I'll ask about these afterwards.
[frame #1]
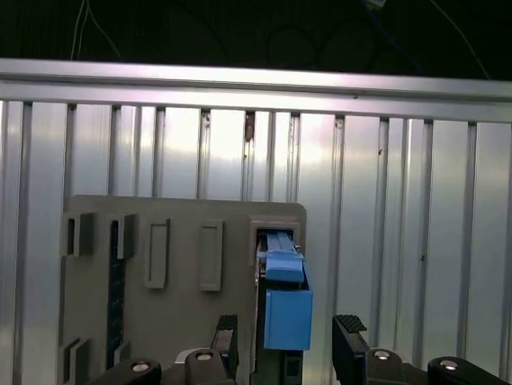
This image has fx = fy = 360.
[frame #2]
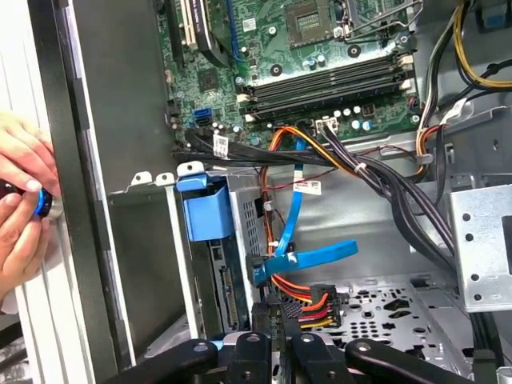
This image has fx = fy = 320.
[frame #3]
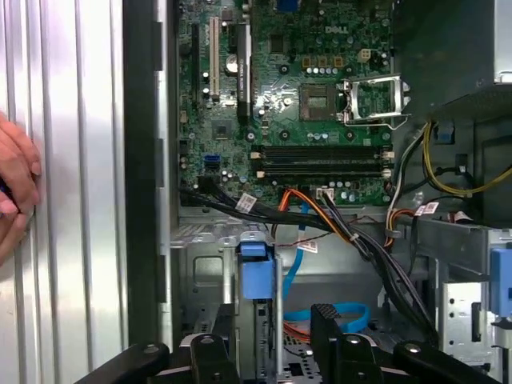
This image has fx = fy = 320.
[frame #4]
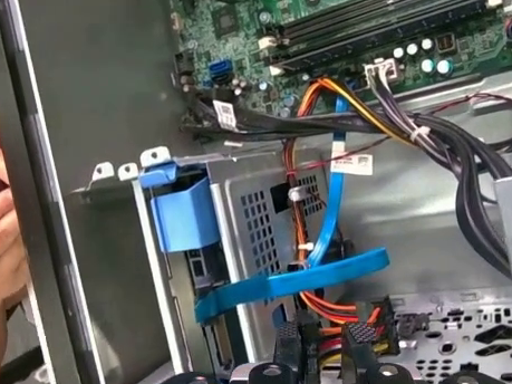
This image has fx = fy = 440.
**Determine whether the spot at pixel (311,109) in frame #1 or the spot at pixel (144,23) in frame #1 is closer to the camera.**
spot at pixel (311,109) in frame #1

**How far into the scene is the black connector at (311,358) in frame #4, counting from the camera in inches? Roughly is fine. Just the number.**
6

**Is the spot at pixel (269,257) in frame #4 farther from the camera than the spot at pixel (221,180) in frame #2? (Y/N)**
Y

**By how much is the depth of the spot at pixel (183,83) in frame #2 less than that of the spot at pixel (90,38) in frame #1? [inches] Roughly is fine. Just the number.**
33

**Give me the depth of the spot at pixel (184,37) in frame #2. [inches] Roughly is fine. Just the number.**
13

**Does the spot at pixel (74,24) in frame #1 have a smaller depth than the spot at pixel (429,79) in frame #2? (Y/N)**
N

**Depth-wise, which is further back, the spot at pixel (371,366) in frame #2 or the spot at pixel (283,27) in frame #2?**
spot at pixel (283,27) in frame #2

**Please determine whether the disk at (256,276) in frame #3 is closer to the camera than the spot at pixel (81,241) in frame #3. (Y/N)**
Y

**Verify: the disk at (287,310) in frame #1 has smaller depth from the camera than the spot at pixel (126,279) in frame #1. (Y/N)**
Y

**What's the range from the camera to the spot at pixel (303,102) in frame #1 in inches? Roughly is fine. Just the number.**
13

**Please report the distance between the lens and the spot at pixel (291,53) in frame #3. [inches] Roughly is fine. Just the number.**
14

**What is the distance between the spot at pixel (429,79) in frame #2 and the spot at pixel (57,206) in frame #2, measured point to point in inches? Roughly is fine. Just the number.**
17

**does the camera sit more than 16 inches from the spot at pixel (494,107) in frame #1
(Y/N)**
N

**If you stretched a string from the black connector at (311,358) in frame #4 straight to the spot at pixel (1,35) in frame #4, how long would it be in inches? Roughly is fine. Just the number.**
8

